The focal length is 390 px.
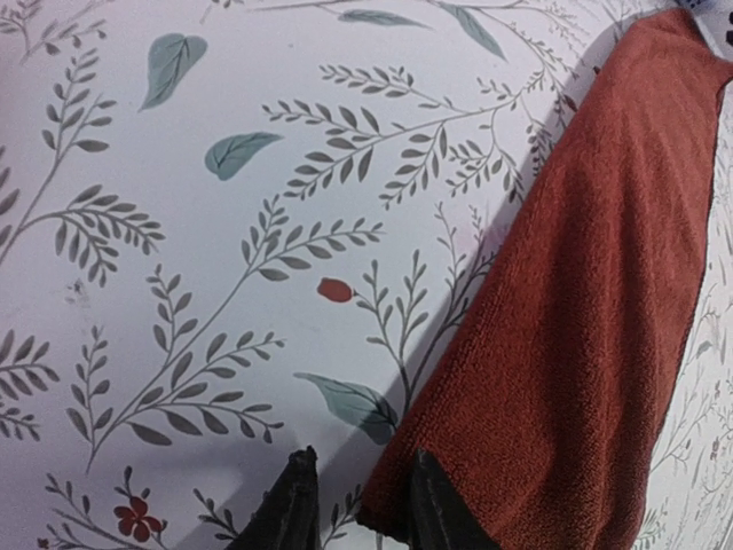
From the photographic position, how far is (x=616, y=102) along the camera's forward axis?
158mm

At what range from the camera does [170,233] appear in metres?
0.094

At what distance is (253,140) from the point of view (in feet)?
0.347

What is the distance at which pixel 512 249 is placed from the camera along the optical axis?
0.123m

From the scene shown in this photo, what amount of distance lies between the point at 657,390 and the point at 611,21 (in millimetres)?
269

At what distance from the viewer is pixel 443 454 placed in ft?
0.325

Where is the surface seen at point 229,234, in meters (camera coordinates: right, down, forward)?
(-0.035, -0.009, 0.099)

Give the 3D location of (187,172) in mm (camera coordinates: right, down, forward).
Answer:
(-48, -27, 98)

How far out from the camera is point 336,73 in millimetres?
119

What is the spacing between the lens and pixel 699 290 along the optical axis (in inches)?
7.04

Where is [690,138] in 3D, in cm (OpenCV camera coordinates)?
(25.0, -10.0, 21.4)

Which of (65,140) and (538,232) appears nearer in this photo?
(65,140)

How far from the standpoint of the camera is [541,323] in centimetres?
11.9

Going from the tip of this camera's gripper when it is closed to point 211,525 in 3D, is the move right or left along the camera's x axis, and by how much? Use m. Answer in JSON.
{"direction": "left", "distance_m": 0.041}

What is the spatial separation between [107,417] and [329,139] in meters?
0.101

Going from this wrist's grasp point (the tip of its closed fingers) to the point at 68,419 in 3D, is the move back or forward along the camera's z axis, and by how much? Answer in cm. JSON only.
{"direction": "back", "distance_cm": 1.8}

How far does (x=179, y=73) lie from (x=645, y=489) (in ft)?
0.765

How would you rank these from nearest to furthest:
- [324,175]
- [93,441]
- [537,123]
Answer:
[93,441] → [324,175] → [537,123]

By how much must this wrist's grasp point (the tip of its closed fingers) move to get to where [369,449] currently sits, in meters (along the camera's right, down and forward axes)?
(0.001, -0.001, 0.009)

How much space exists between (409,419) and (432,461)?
19 mm

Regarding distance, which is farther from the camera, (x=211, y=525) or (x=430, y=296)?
(x=430, y=296)

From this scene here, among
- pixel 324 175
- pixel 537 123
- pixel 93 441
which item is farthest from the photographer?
pixel 537 123

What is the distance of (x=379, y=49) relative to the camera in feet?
0.419

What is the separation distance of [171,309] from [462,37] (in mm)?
154

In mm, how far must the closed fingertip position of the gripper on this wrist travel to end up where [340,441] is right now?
10

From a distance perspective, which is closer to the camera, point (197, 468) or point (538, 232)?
point (197, 468)

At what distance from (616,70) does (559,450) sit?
201 millimetres
